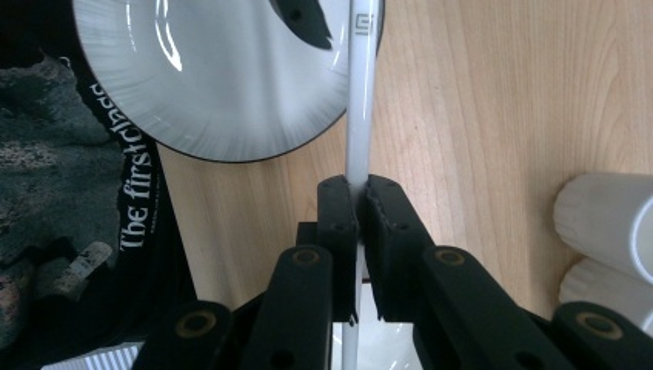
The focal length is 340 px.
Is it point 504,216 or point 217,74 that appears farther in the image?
point 504,216

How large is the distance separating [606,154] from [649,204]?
0.08 metres

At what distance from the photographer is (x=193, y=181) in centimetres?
24.3

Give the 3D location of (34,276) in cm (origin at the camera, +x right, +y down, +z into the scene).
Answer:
(-23.0, 7.3, 26.2)

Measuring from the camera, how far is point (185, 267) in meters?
0.30

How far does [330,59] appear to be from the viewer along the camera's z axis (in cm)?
21.6

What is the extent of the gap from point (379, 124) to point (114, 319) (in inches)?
11.17

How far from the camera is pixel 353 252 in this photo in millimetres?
79

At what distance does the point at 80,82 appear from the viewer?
25.8 centimetres

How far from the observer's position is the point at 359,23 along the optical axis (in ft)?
0.28

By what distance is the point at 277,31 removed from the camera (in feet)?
0.71

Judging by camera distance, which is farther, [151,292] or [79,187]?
[151,292]

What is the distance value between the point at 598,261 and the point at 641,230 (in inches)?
1.29

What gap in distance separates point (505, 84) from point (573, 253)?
13.9 centimetres

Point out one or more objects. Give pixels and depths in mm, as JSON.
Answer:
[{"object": "white chopstick", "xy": [359, 116], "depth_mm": 91}, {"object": "white plate", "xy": [208, 70], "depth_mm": 221}]

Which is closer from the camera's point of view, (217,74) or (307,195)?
(217,74)

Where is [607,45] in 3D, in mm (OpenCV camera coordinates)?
(198, -97, 233)

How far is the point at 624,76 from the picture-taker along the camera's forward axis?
0.24 meters
